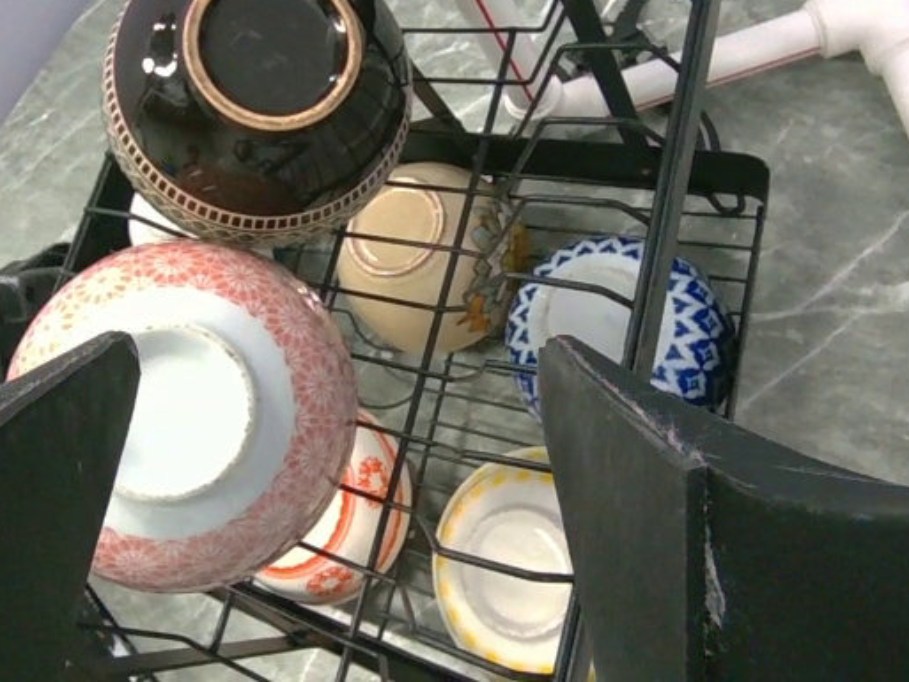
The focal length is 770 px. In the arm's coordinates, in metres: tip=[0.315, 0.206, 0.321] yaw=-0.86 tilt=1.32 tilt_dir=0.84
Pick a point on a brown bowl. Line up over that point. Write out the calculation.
Brown bowl: pixel (256, 71)
Where the gripper would land: (624, 506)
Offset right in the image ≈ -0.045 m
Offset up in the image ≈ 0.099 m
Image right, in the arm's axes = (cos(yaw), sin(yaw)) = (cos(-0.86), sin(-0.86)) = (0.652, -0.758)
Image up, in the arm's axes = (-sin(yaw), cos(yaw)) = (0.758, 0.652)
Move = offset right · image right + offset up · image up = -0.045 · (0.652, -0.758) + 0.099 · (0.758, 0.652) = (0.046, 0.099) m
New position = tip + move = (0.315, 0.206) + (0.046, 0.099) = (0.361, 0.305) m
Length of the move = √(0.046² + 0.099²) = 0.109 m
Lined up before moving (within 0.02 m)? 0.109 ≥ 0.02, so no
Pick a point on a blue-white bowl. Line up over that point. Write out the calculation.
Blue-white bowl: pixel (553, 310)
Where the gripper would land: (624, 506)
Offset right in the image ≈ -0.010 m
Offset up in the image ≈ 0.084 m
Image right, in the arm's axes = (cos(yaw), sin(yaw)) = (cos(-0.86), sin(-0.86)) = (0.652, -0.758)
Image up, in the arm's axes = (-sin(yaw), cos(yaw)) = (0.758, 0.652)
Move = offset right · image right + offset up · image up = -0.010 · (0.652, -0.758) + 0.084 · (0.758, 0.652) = (0.057, 0.062) m
New position = tip + move = (0.315, 0.206) + (0.057, 0.062) = (0.372, 0.268) m
Length of the move = √(0.057² + 0.062²) = 0.084 m
Lined up before moving (within 0.02 m)? 0.084 ≥ 0.02, so no
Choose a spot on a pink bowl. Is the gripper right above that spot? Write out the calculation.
Pink bowl: pixel (245, 408)
Where the gripper would land: (624, 506)
Offset right in the image ≈ -0.052 m
Offset up in the image ≈ 0.002 m
Image right, in the arm's axes = (cos(yaw), sin(yaw)) = (cos(-0.86), sin(-0.86)) = (0.652, -0.758)
Image up, in the arm's axes = (-sin(yaw), cos(yaw)) = (0.758, 0.652)
Move = offset right · image right + offset up · image up = -0.052 · (0.652, -0.758) + 0.002 · (0.758, 0.652) = (-0.032, 0.041) m
New position = tip + move = (0.315, 0.206) + (-0.032, 0.041) = (0.283, 0.247) m
Length of the move = √((-0.032)² + 0.041²) = 0.052 m
Lined up (within 0.02 m)? 0.052 ≥ 0.02, so no
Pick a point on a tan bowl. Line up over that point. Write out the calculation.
Tan bowl: pixel (397, 270)
Where the gripper would land: (624, 506)
Offset right in the image ≈ -0.087 m
Offset up in the image ≈ 0.115 m
Image right, in the arm's axes = (cos(yaw), sin(yaw)) = (cos(-0.86), sin(-0.86)) = (0.652, -0.758)
Image up, in the arm's axes = (-sin(yaw), cos(yaw)) = (0.758, 0.652)
Move = offset right · image right + offset up · image up = -0.087 · (0.652, -0.758) + 0.115 · (0.758, 0.652) = (0.030, 0.141) m
New position = tip + move = (0.315, 0.206) + (0.030, 0.141) = (0.345, 0.347) m
Length of the move = √(0.030² + 0.141²) = 0.144 m
Lined up before moving (within 0.02 m)? 0.144 ≥ 0.02, so no
